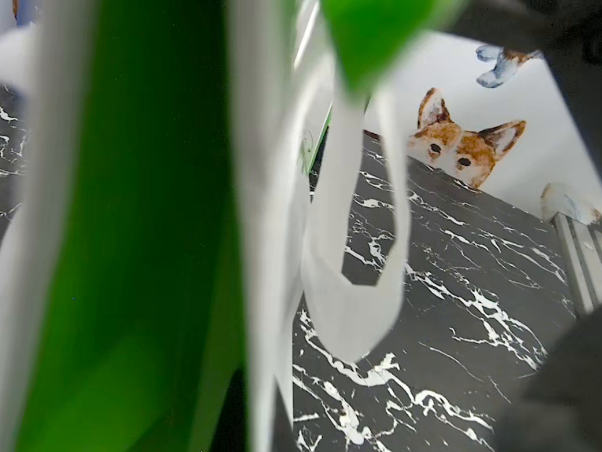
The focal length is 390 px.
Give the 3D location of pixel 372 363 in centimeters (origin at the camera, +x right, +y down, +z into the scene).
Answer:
(5.3, 9.8, 33.0)

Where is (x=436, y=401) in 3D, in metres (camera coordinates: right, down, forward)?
(0.099, 0.121, 0.328)

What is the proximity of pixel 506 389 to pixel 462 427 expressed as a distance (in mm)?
67

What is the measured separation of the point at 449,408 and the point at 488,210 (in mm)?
338

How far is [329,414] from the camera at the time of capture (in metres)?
0.286

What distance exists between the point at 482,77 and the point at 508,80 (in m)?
0.034

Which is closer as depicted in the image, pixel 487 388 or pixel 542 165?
pixel 487 388

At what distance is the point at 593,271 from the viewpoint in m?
0.552

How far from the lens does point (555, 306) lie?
472 millimetres

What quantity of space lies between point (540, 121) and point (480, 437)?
0.456 metres

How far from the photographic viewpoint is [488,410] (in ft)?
1.118

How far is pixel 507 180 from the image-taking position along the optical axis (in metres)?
0.657

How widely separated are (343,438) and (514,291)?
0.282 m

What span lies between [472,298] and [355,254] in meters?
0.125

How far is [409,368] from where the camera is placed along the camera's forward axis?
0.341 m

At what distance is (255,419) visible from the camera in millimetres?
78

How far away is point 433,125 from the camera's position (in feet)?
2.155

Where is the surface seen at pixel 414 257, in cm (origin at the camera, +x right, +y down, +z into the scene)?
(12.0, 2.9, 45.0)

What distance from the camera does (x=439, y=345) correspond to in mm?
370
